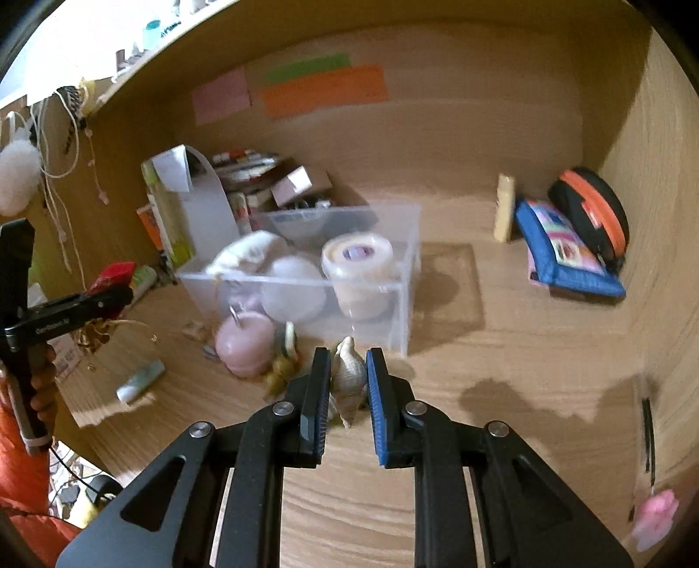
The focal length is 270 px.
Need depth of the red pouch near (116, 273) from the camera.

0.192 metres

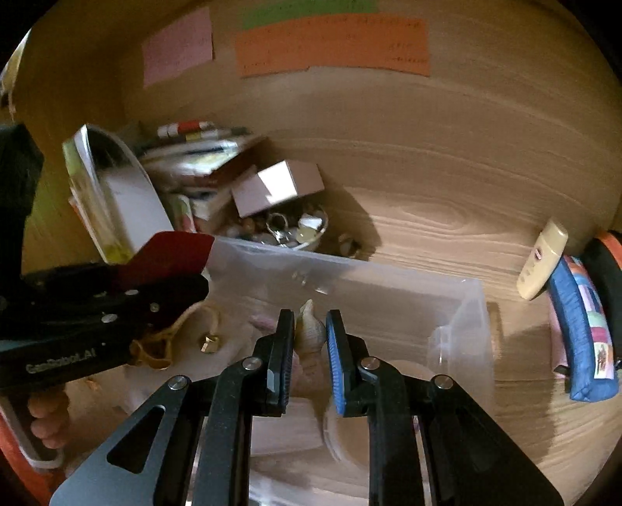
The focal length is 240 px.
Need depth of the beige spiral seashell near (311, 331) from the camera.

0.116 metres

